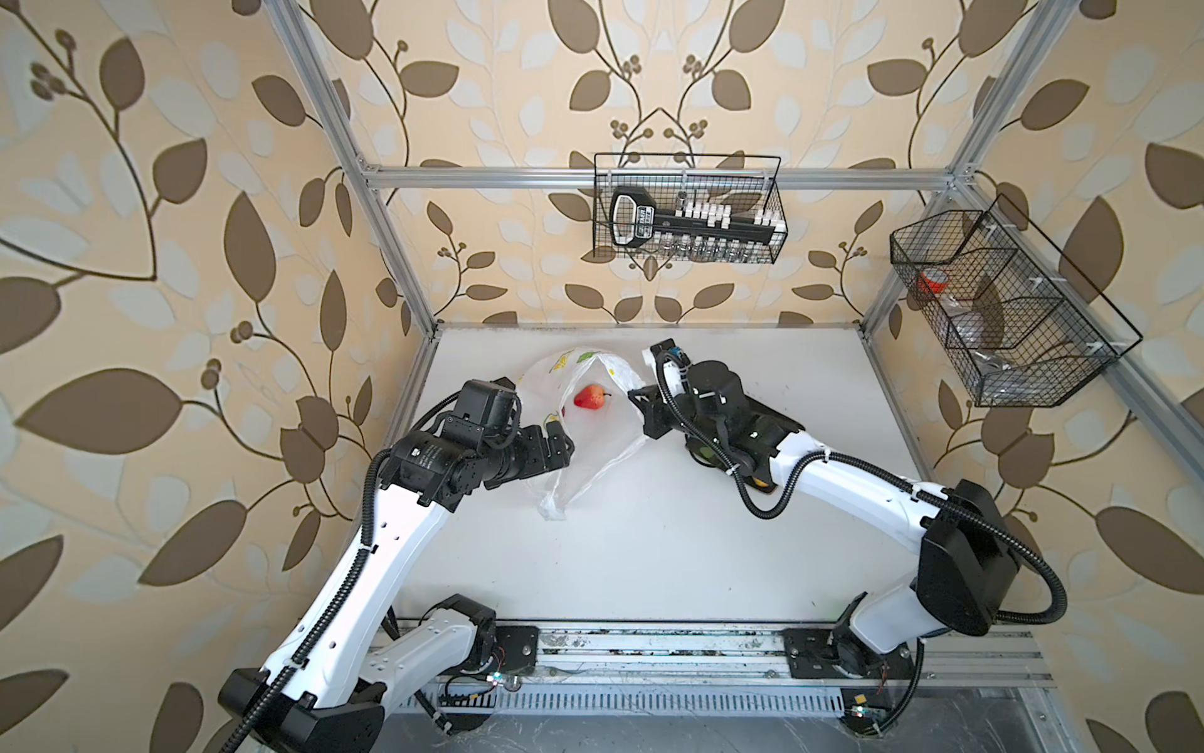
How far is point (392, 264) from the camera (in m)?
1.092
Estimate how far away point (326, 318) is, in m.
0.849
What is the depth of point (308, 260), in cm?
81.2
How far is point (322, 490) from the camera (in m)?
0.853
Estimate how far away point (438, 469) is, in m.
0.462
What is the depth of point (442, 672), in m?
0.590
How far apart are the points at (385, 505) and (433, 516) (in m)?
0.048
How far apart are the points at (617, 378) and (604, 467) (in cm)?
16.6
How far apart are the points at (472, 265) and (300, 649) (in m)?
0.898
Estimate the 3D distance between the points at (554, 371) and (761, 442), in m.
0.479
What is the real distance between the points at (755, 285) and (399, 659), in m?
1.031
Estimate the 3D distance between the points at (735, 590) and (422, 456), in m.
0.618
